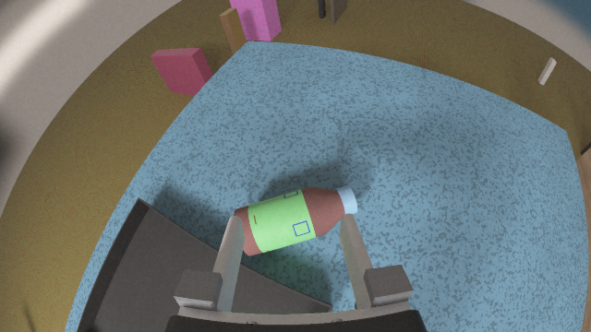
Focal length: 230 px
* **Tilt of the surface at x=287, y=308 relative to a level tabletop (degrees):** 0
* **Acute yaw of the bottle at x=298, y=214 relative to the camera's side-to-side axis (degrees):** 16
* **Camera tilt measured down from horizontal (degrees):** 58
